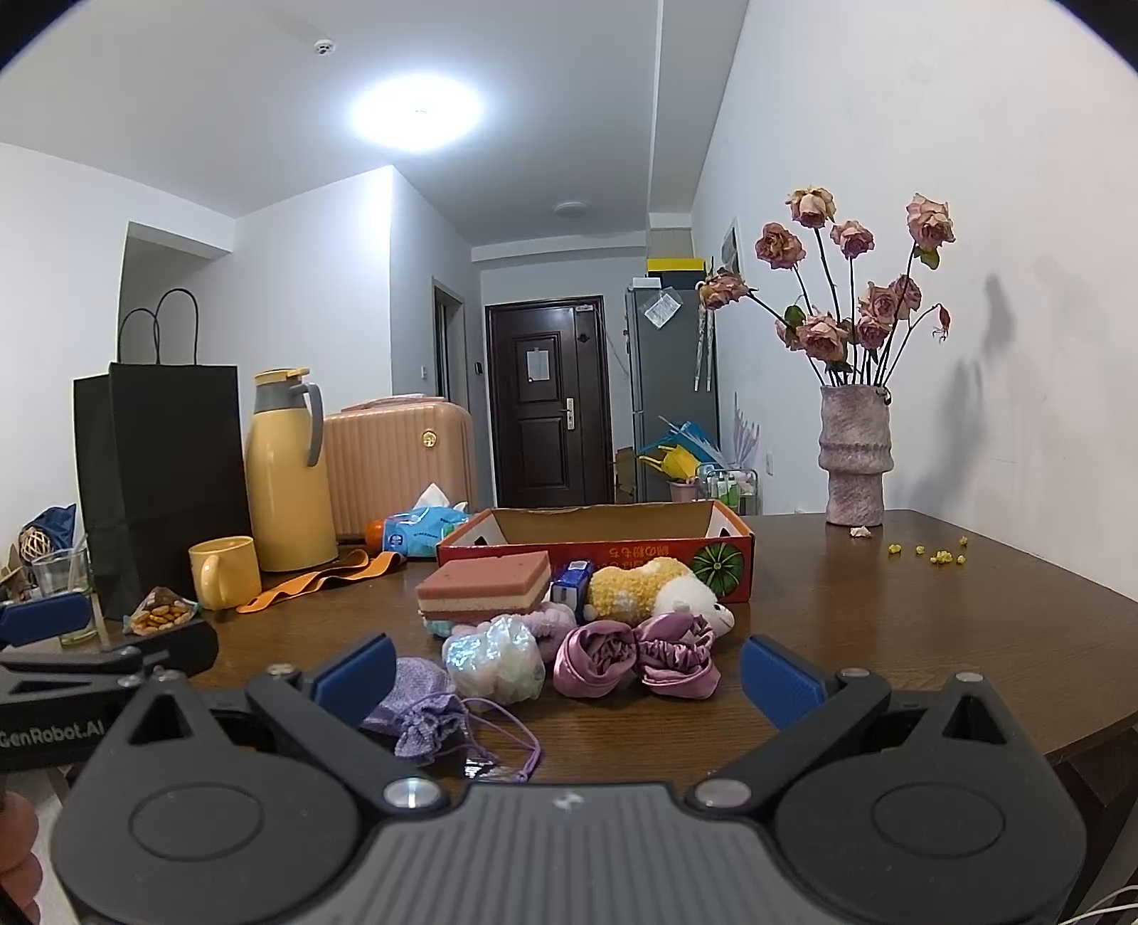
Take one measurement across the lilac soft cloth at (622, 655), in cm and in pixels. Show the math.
Physical size ~ 10.8 cm
Endpoints: (557, 655), (710, 655)
Apparent size = 710 - 557 = 153 px
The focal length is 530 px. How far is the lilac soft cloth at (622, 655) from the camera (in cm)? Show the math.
Distance = focal length * physical size / apparent size = 530 * 10.8 / 153 = 37.4 cm
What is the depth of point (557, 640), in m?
0.39
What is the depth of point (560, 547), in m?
0.53
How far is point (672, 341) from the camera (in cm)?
325.0
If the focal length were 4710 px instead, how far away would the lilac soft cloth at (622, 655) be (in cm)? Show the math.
Distance = focal length * physical size / apparent size = 4710 * 10.8 / 153 = 332.5 cm
